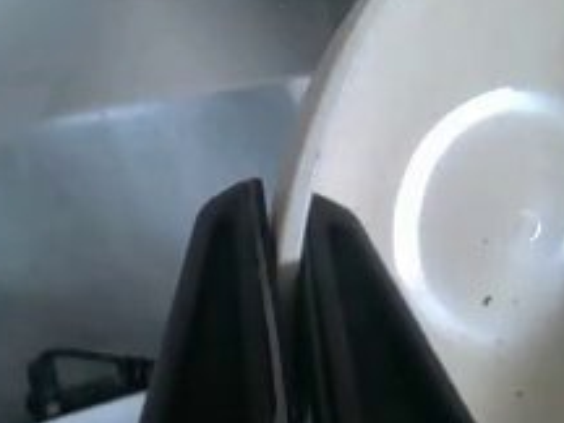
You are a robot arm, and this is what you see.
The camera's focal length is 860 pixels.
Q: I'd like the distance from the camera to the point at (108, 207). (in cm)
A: 96.5 cm from the camera.
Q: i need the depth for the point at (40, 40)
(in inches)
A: That's 22.9 in.
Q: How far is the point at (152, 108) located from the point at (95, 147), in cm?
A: Approximately 9.0 cm.
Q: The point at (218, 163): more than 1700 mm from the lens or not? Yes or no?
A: no
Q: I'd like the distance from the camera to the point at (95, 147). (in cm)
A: I'd estimate 97.3 cm.
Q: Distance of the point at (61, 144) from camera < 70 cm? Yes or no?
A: no
